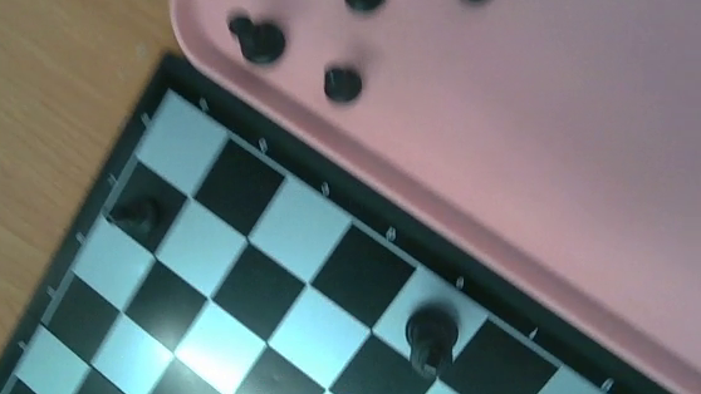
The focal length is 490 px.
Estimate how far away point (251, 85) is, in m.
0.208
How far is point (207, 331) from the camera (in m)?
0.215
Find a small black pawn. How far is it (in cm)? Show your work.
Pixel: (261, 40)
Endpoints: (249, 61), (260, 23)
Size in the image = sqrt((260 - 249)^2 + (61 - 23)^2) = 40 px
Real size ≈ 1.5 cm
Distance from the camera = focal length * real size / size in the image = 490 * 1.5 / 40 = 18.4 cm
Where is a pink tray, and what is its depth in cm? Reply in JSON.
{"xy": [530, 122], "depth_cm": 18.9}
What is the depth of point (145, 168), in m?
0.216
